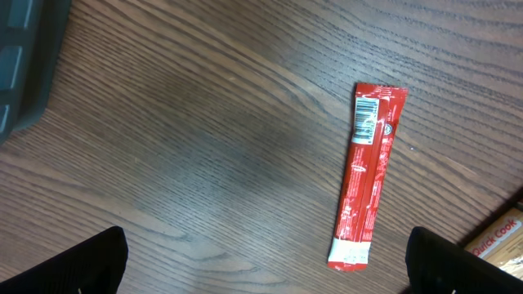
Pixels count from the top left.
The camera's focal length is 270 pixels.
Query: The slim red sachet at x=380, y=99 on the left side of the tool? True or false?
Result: false
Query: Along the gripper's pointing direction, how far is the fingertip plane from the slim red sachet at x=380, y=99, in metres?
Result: 0.113
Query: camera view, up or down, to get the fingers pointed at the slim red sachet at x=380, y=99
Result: up
